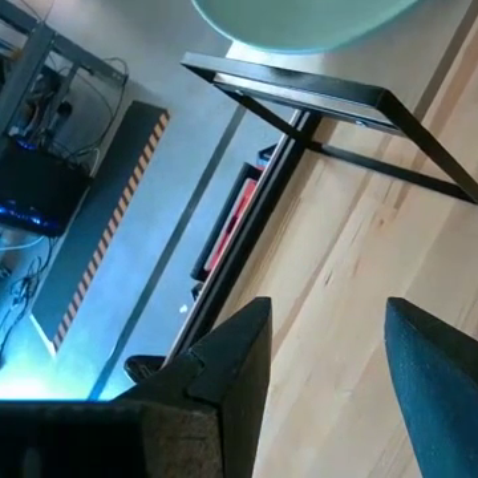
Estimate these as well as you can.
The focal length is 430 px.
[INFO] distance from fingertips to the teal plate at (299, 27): 9 inches
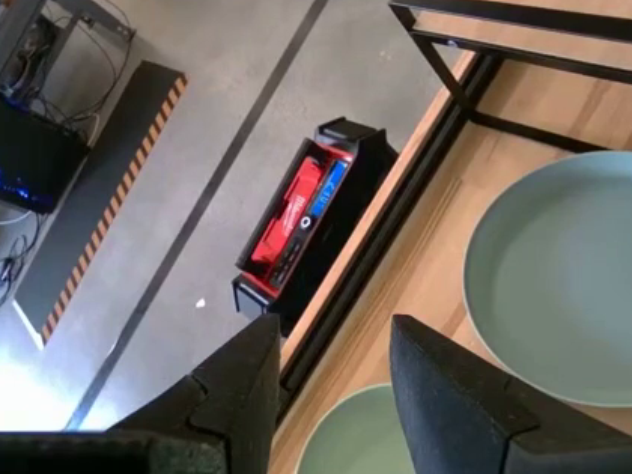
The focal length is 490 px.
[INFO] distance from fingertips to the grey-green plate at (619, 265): 13 inches
